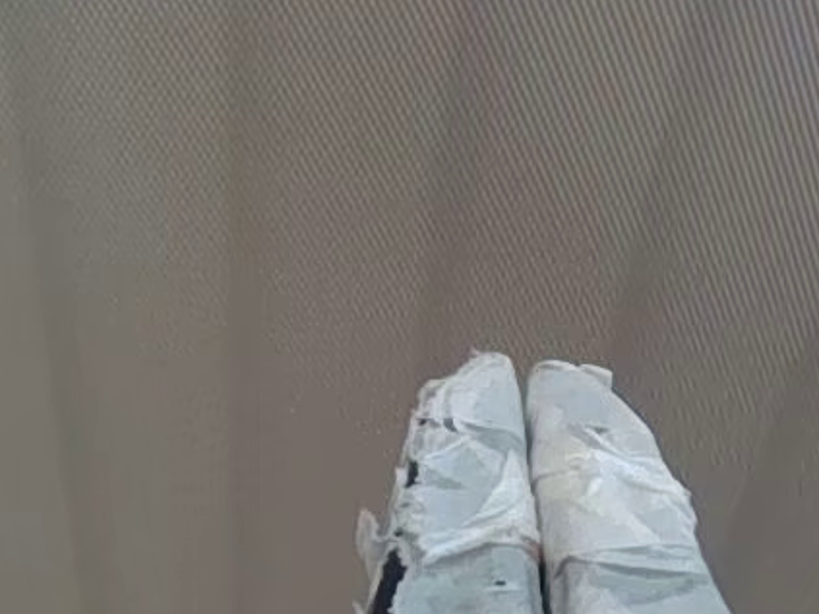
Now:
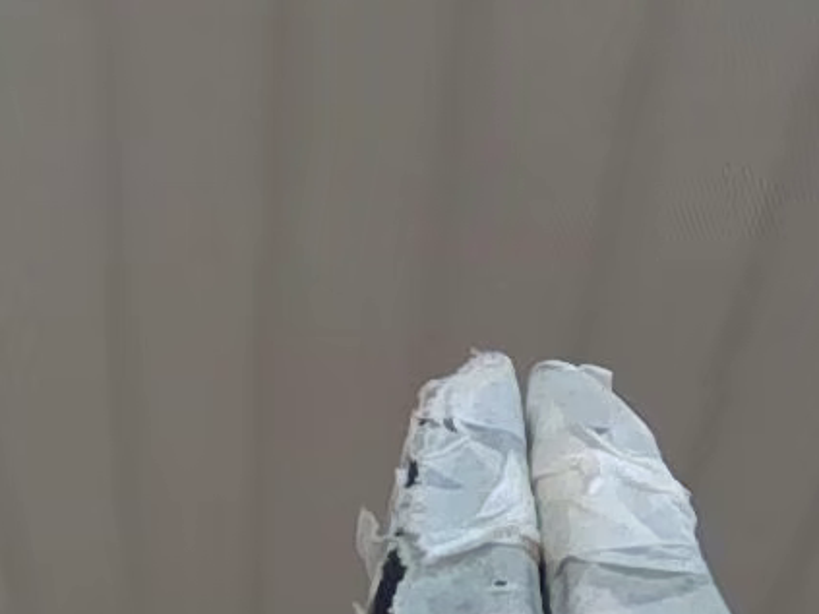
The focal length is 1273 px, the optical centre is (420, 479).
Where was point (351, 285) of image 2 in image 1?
[342, 420]
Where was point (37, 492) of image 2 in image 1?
out of view
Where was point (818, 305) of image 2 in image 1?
out of view
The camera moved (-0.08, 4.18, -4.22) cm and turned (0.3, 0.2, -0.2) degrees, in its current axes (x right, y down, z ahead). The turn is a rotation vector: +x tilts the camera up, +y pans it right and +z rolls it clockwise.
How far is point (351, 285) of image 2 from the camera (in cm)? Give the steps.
Match in image 1: (342, 420)
Lens distortion: small
Without the rotation = (342, 420) rotated by (-0.3, -0.2, 0.2) degrees = (338, 426)
Shift in y = 426 - 285 = 141 px
Pixels from centre = 426 - 479 = -53 px
Depth = (focal length × move down - pixels from centre × move ahead) / shift = (1273 × 4.18 - (-53) × (-4.22)) / 141 = (5321.14 - 223.66) / 141 = 5097.48 / 141 = 36.2 cm
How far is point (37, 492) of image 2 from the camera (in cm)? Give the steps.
Match in image 1: out of view, so can't triangulate
Depth by eye ≈ 41.9 cm
